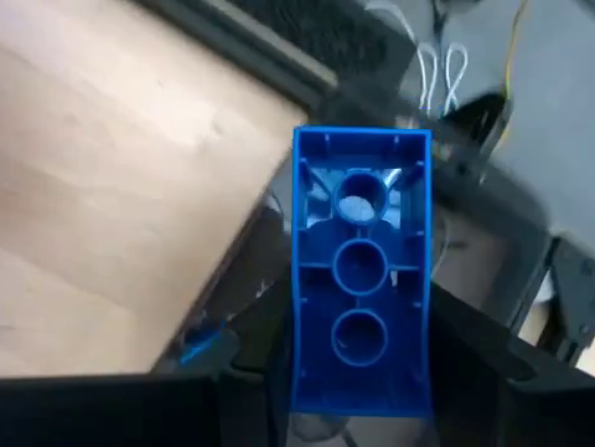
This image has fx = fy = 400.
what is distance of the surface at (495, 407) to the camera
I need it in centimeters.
The surface at (495, 407) sits about 5.9 cm away.
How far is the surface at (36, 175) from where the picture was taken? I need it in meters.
About 0.232 m from the camera.
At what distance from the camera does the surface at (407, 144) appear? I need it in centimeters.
9.3 cm.
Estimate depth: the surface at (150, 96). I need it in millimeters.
It's 242 mm away.
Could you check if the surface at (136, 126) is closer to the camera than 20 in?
yes
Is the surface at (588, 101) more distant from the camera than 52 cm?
yes
